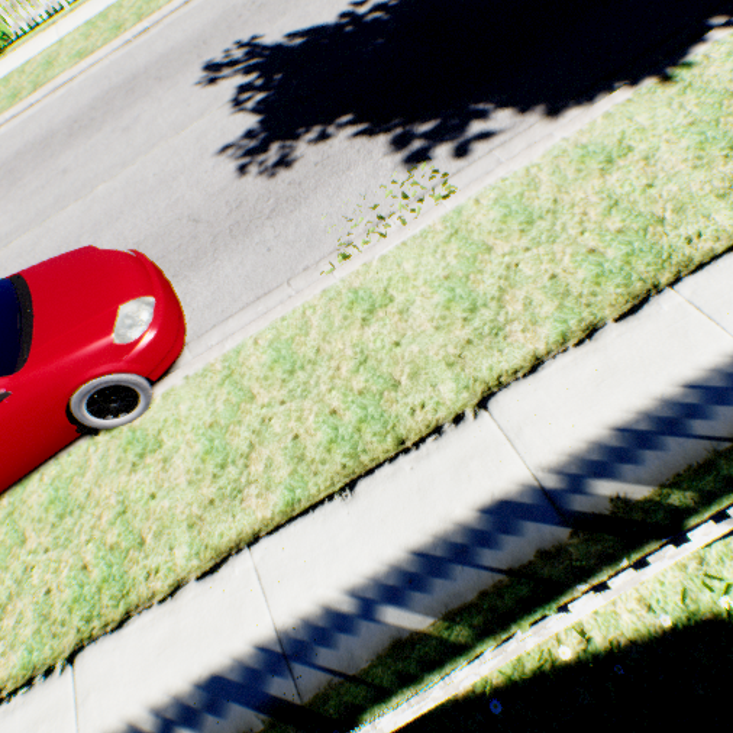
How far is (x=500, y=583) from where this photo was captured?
315 cm

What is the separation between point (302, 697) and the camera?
10.5ft

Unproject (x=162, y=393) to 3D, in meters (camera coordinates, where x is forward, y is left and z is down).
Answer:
(4.85, 2.14, 0.28)

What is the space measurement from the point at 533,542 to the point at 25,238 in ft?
27.7

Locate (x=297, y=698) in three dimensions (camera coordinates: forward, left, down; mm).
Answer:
(3202, 478, 2310)

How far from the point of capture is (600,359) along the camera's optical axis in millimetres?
3635

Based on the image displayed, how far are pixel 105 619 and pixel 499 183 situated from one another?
5.43 metres

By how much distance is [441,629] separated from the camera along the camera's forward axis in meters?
3.13

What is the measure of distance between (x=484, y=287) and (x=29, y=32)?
14.8 m

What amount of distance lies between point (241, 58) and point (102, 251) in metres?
4.96

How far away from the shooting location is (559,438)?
11.4 feet

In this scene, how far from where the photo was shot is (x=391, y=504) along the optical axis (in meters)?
3.61

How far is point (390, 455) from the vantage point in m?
3.80

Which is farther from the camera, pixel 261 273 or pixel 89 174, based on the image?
pixel 89 174

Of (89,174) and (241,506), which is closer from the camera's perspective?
(241,506)

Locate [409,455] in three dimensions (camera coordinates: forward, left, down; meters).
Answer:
(3.75, -0.35, 0.72)

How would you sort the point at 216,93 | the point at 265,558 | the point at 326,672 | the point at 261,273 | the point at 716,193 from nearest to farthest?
the point at 326,672
the point at 265,558
the point at 716,193
the point at 261,273
the point at 216,93

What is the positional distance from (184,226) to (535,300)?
15.3 feet

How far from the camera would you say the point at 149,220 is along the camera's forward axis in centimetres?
651

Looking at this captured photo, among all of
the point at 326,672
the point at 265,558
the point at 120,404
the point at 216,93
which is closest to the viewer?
the point at 326,672

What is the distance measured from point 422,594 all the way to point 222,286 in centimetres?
398

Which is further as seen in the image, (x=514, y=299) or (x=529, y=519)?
(x=514, y=299)

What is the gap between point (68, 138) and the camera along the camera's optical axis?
27.9 feet
